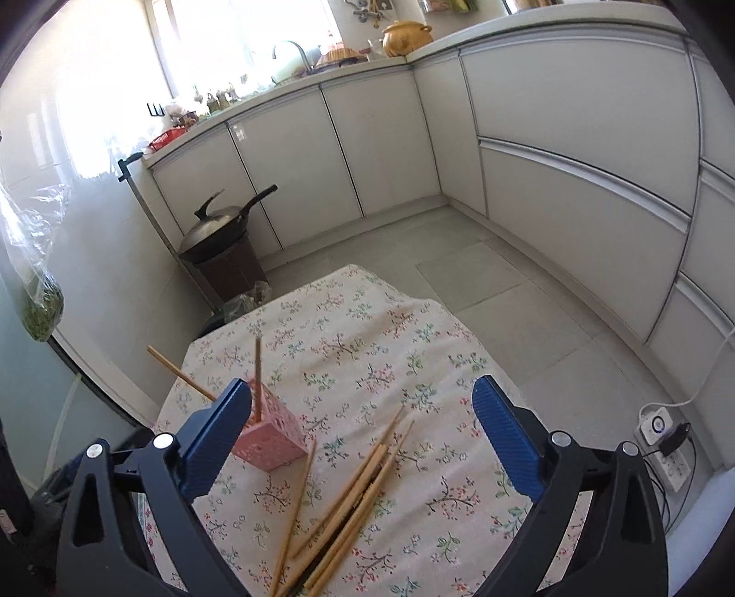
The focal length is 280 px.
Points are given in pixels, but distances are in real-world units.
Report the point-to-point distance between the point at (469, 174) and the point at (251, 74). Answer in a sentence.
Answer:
The Euclidean distance from the point at (469, 174) to the point at (251, 74) measures 54.3 inches.
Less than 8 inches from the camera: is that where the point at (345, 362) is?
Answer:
No
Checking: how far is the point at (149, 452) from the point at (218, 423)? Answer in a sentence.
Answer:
The point at (149, 452) and the point at (218, 423) are 1.1 inches apart.
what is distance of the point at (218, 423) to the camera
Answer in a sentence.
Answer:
The camera depth at the point at (218, 423) is 3.2 inches.
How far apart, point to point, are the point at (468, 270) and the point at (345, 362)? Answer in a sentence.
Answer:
From the point at (468, 270) to the point at (345, 362) it is 26.1 inches.
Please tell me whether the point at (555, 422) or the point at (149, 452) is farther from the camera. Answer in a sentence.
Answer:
Of the point at (555, 422) and the point at (149, 452), the camera is farther from the point at (555, 422).
